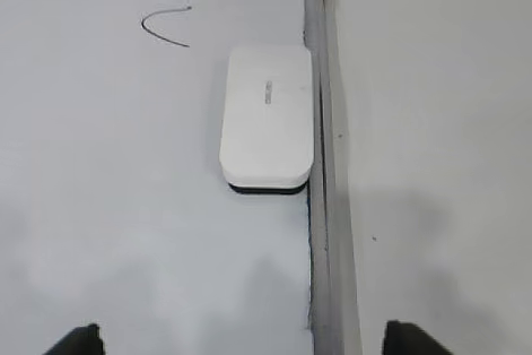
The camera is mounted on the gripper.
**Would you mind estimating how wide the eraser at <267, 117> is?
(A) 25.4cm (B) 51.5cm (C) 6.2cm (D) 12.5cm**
(C)

